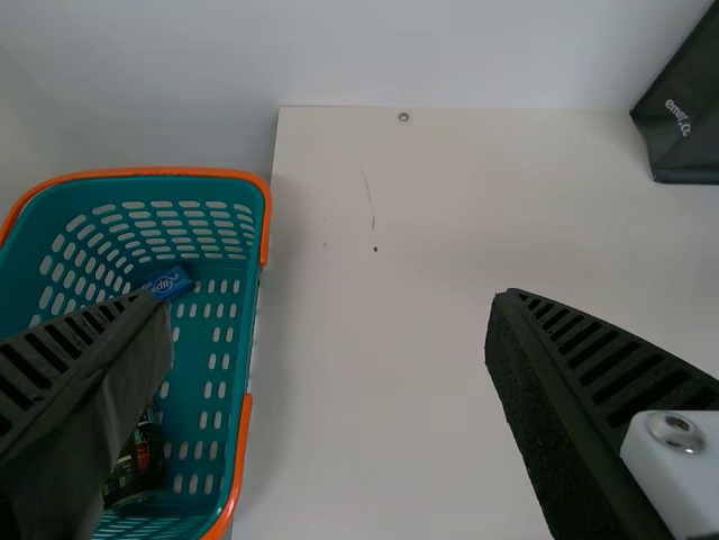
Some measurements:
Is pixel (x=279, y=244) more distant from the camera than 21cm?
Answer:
Yes
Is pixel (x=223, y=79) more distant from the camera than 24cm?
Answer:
Yes
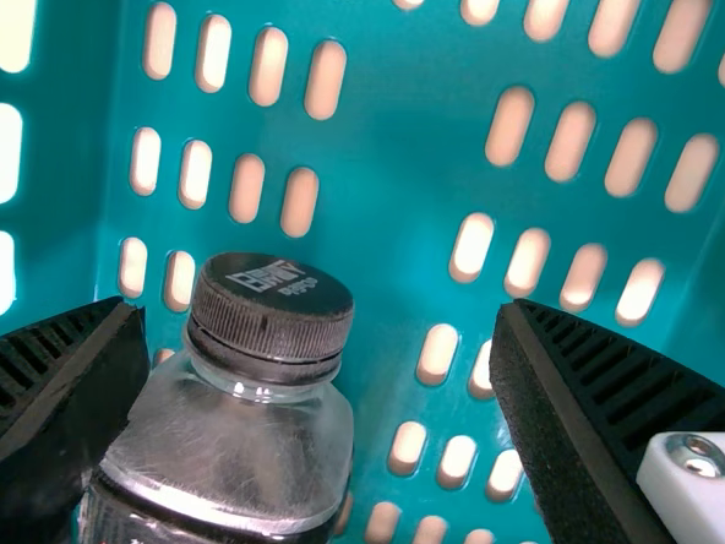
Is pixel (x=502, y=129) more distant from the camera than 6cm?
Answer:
Yes
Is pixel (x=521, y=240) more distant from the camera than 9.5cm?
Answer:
Yes
